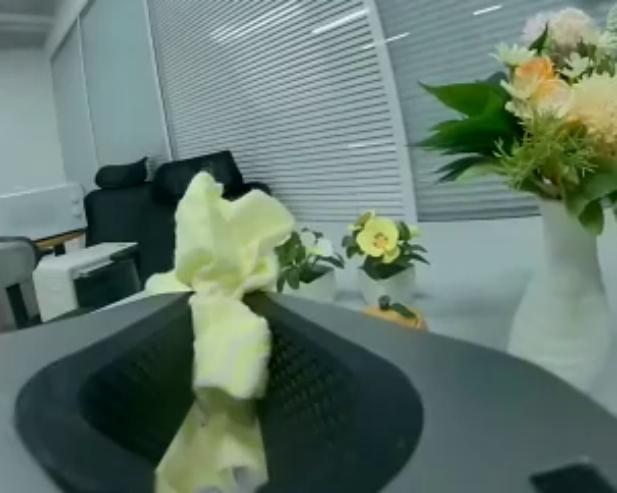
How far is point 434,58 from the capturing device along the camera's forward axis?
0.704 m

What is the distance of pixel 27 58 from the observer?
74.67 inches

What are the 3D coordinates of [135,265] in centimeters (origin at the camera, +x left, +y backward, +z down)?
(64.5, -108.4, 10.8)

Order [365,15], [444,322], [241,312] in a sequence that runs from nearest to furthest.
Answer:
[241,312], [444,322], [365,15]

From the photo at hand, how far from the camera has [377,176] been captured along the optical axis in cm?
91.3

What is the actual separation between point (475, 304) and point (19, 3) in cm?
392.1

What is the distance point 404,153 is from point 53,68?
3480 mm

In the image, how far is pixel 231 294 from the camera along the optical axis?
107mm

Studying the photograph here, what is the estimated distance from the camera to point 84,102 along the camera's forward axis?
1.827 m

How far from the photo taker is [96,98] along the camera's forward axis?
5.531ft

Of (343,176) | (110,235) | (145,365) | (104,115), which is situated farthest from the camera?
(104,115)

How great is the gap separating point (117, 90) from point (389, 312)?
1.991 metres

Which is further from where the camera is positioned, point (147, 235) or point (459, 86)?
point (147, 235)

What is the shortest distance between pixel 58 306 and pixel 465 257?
1.287 metres

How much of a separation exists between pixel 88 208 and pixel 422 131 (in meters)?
1.631

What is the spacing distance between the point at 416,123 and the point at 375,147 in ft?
0.446

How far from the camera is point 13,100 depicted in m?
1.908

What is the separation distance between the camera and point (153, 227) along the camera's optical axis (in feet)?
3.514

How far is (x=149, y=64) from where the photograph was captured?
125.7 centimetres

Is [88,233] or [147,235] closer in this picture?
[147,235]

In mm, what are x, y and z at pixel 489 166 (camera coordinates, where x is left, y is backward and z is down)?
(-151, -243, -56)

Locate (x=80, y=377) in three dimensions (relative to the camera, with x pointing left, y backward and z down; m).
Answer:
(0.045, -0.056, 0.032)

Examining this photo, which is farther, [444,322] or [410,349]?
[444,322]
